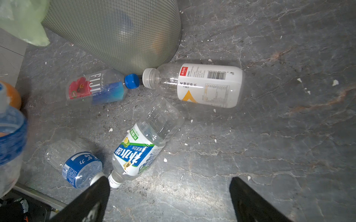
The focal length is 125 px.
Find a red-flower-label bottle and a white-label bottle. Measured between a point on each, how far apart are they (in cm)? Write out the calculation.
Red-flower-label bottle: at (95, 88), depth ≈ 26.9 cm
White-label bottle: at (209, 84), depth ≈ 20.0 cm
Gap in the image plane ≈ 22.5 cm
Depth gap = 26.9 − 20.0 = 6.9 cm
Straight-line distance = √(gap in the image plane² + depth gap²) = √(22.5² + 6.9²) = 23.5 cm
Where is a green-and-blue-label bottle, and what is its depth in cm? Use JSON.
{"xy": [142, 146], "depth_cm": 22.2}
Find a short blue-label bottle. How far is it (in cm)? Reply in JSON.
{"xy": [80, 169], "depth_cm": 25.8}
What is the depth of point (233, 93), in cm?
19.2
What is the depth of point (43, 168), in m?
0.366
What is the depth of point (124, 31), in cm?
18.1
